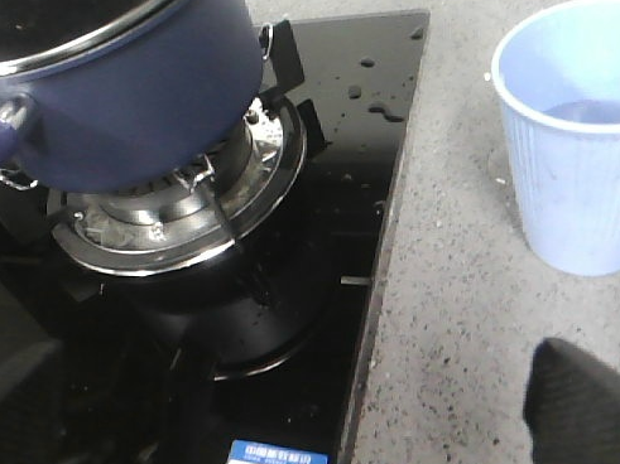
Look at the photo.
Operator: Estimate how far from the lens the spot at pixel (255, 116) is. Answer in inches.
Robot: Approximately 16.8 in
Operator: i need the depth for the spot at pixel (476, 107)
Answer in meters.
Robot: Approximately 0.402 m
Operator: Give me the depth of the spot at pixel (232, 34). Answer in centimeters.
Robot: Approximately 31.8 cm
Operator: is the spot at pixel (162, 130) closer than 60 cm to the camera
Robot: Yes
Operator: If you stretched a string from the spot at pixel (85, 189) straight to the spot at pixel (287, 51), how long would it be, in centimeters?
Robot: Approximately 16.8 cm
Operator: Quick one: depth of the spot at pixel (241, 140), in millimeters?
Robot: Approximately 387 mm
